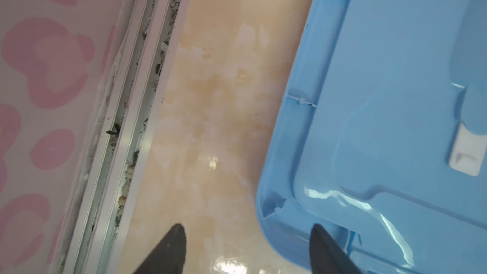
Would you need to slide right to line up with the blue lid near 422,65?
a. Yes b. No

a.

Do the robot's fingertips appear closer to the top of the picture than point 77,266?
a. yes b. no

a.

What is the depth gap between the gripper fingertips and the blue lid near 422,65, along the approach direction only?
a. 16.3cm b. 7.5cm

b.

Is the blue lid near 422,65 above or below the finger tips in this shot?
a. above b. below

a.

